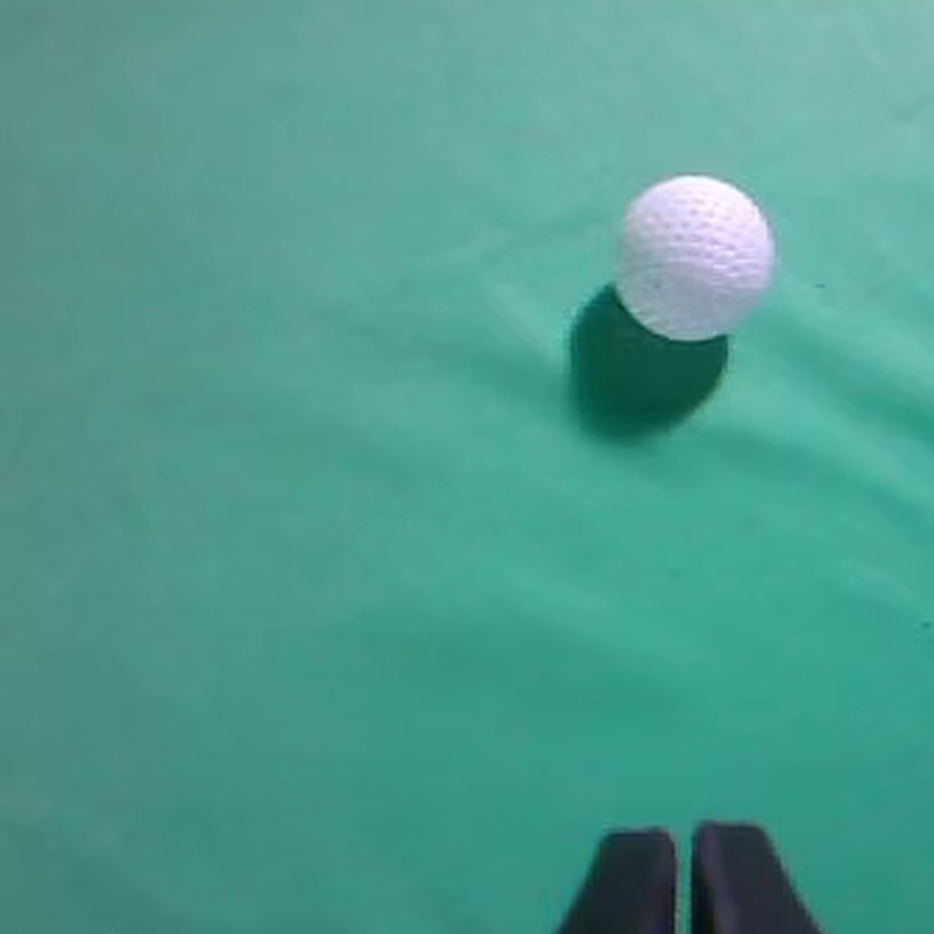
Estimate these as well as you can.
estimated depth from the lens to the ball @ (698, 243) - 13 inches
